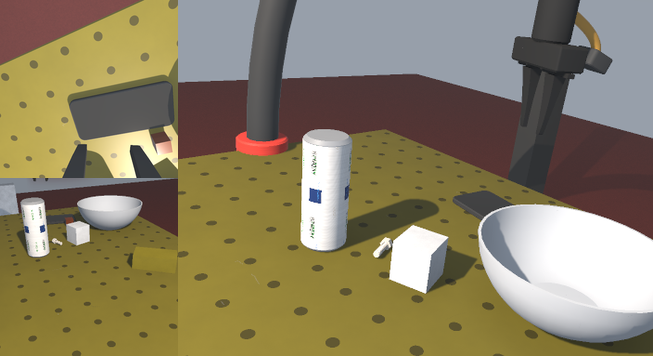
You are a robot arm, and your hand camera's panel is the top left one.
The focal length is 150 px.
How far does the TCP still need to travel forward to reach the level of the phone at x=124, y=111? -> About 0.116 metres.
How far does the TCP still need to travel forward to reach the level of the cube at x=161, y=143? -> About 0.100 metres.
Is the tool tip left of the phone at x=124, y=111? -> yes
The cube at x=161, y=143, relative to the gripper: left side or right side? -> Right for the cube at x=161, y=143.
